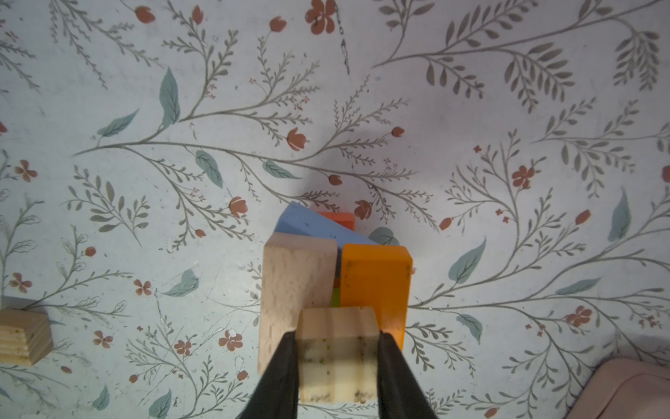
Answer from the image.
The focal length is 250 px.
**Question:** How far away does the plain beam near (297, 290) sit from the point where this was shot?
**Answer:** around 0.101 m

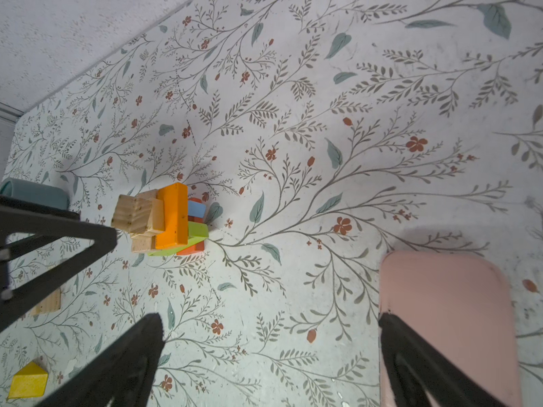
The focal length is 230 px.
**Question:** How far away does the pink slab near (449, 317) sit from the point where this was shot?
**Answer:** around 0.140 m

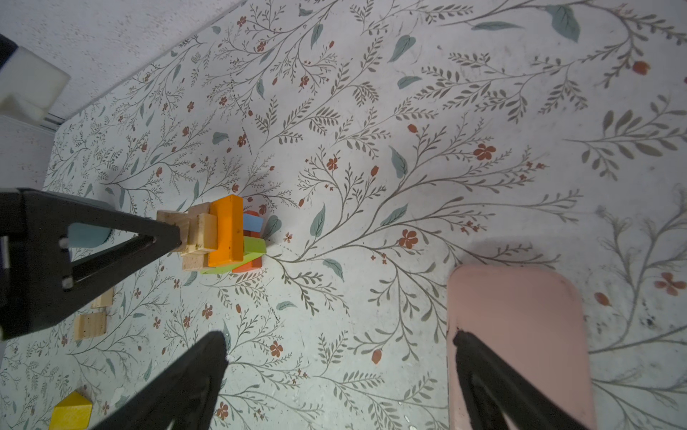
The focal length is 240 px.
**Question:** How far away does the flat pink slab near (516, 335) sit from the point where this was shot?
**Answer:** around 0.140 m

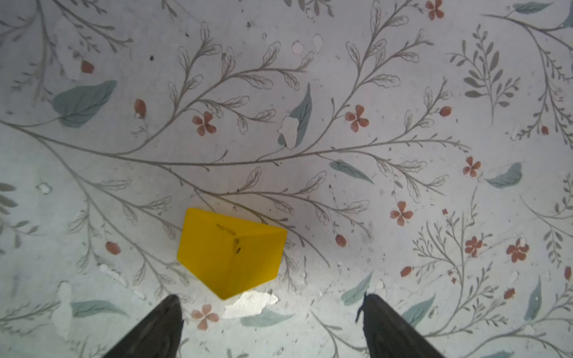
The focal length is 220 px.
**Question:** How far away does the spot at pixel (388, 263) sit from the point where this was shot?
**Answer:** around 0.143 m

